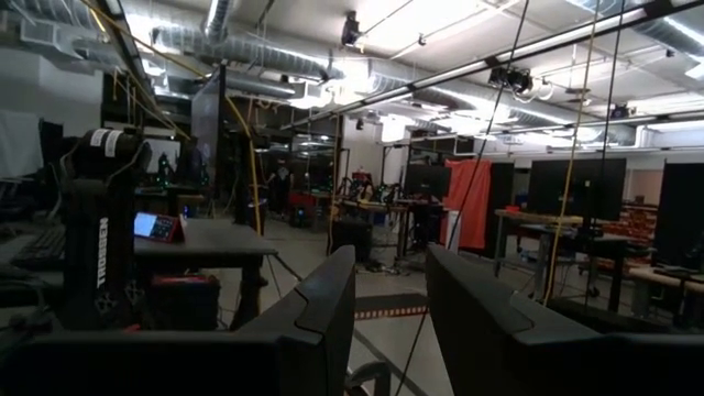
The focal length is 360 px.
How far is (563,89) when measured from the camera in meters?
4.785

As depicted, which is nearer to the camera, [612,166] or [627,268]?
[612,166]

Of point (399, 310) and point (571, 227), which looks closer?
point (571, 227)

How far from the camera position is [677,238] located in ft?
7.391

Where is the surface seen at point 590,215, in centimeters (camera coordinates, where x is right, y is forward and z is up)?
(151.1, 227.8, -10.1)

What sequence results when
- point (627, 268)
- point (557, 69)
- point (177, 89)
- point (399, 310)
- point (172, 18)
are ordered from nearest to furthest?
point (627, 268) → point (399, 310) → point (172, 18) → point (557, 69) → point (177, 89)

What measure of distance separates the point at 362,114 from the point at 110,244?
527.2 cm

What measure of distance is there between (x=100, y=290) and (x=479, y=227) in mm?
5249

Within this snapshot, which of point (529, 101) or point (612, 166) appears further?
point (529, 101)

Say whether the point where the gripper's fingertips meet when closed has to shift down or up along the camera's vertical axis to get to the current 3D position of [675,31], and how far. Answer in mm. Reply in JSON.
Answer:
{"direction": "up", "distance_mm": 1367}

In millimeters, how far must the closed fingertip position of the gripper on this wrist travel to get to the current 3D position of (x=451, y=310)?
29

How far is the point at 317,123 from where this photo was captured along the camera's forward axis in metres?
5.665

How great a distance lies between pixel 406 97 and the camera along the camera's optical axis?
5146 mm

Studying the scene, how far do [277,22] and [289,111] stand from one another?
1.729 metres

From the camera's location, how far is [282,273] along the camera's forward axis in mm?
3939

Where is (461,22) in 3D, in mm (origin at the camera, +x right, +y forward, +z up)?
(1078, 3605, 1797)

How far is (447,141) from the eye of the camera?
5453 millimetres

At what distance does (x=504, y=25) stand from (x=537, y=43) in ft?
2.957

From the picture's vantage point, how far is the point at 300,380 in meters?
0.045

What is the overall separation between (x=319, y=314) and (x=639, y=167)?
245.60 inches

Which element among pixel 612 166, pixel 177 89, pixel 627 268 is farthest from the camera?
pixel 177 89

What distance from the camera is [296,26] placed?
13.473ft

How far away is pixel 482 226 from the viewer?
5.218 meters

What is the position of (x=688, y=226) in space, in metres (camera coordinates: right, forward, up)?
(2.086, 2.216, -0.167)

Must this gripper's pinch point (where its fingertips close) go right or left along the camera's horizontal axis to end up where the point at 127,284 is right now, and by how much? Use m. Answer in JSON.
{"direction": "left", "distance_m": 0.341}

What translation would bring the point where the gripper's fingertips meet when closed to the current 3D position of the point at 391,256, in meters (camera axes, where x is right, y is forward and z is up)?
(0.485, 4.845, -0.777)

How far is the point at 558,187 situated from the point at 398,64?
2.859m
